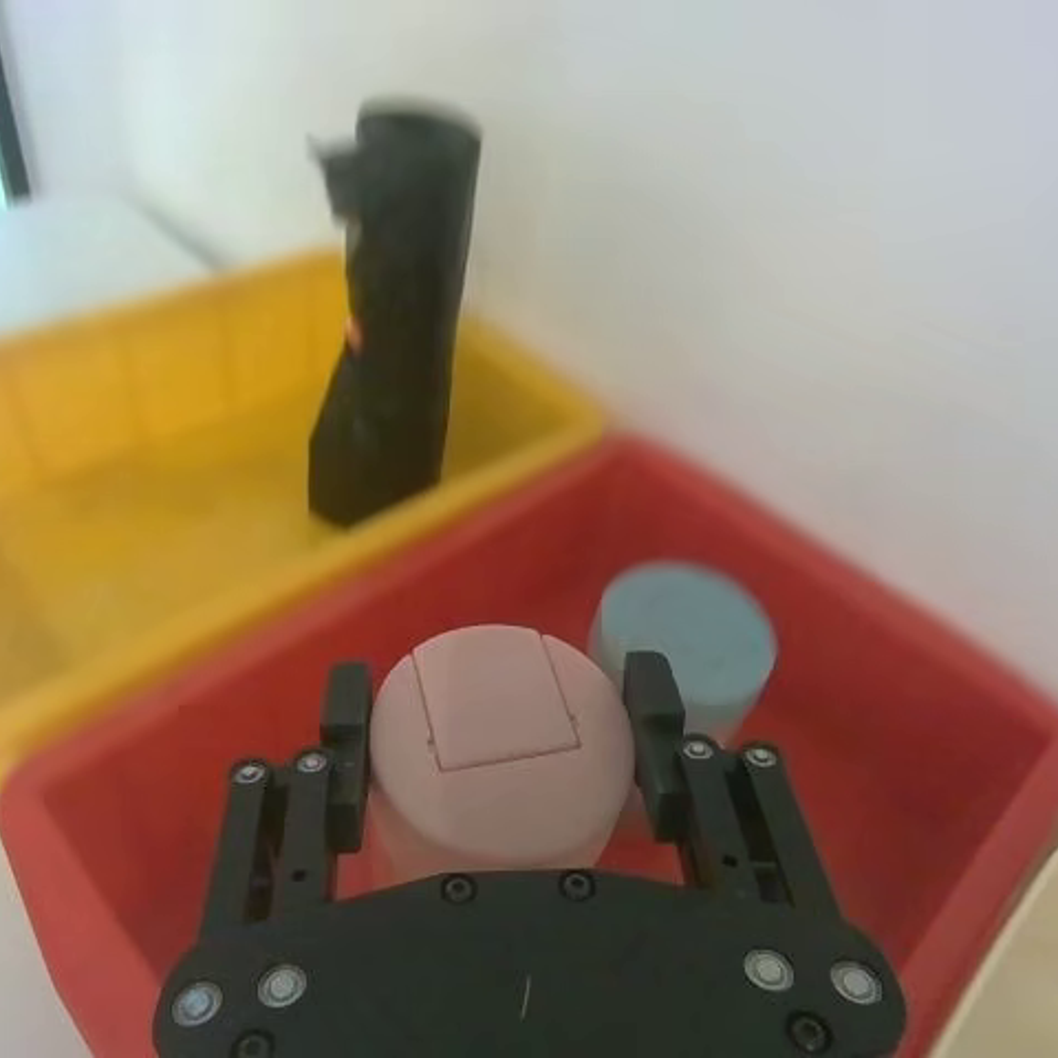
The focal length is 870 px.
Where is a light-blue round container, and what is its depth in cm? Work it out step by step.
Pixel: (682, 633)
Opposite edges: (607, 588), (764, 686)
Apparent size = √((764 − 607)² + (686 − 588)²) = 185 px
Physical size ≈ 4.9 cm
Depth = focal length × physical size / apparent size = 870 × 4.9 / 185 = 23.0 cm
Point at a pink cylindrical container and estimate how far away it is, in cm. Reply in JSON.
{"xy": [494, 739], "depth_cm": 15.6}
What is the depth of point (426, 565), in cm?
26.7
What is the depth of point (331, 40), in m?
0.379
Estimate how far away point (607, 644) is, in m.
0.231
